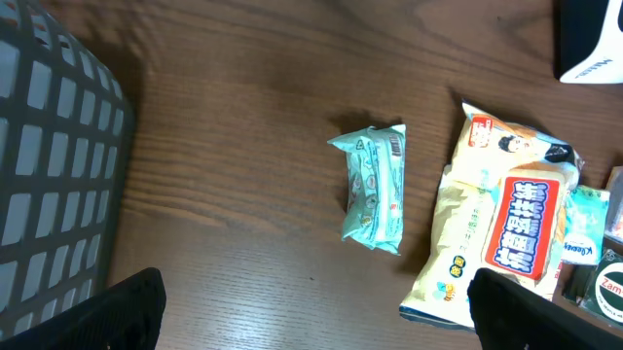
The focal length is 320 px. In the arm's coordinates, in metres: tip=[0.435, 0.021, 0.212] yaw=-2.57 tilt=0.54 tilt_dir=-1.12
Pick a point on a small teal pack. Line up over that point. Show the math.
Small teal pack: at (373, 146)
Where the gripper would land: (295, 227)
Offset right in the picture ≈ 0.065 m
Offset up in the picture ≈ 0.076 m
Picture right, in the arm's axes = (cos(yaw), sin(yaw)) = (cos(-2.57), sin(-2.57)) = (-0.841, -0.541)
Picture up, in the arm's axes = (-sin(yaw), cos(yaw)) = (0.541, -0.841)
Move = offset right × picture right + offset up × picture up = 0.065 × (-0.841, -0.541) + 0.076 × (0.541, -0.841) = (-0.014, -0.099) m
New position = tip + move = (0.435, 0.021) + (-0.014, -0.099) = (0.421, -0.078) m
Distance to move = √((-0.014)² + (-0.099)²) = 0.100 m
Already lined up (within 0.02 m)? 0.100 ≥ 0.02, so no
